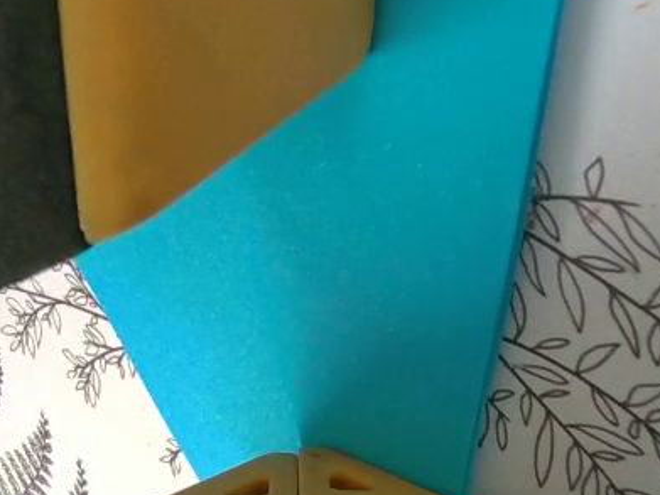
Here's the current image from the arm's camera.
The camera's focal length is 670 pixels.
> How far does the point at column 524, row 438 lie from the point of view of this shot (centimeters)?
Looks like 7.5 cm.
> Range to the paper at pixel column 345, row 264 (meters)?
The depth is 0.080 m.
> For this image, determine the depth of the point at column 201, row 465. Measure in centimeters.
The point at column 201, row 465 sits about 10.7 cm away.
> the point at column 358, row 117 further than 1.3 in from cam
Yes.
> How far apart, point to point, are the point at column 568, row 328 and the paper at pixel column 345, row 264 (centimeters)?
Roughly 2.6 cm in a straight line.
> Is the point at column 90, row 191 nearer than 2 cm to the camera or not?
No.
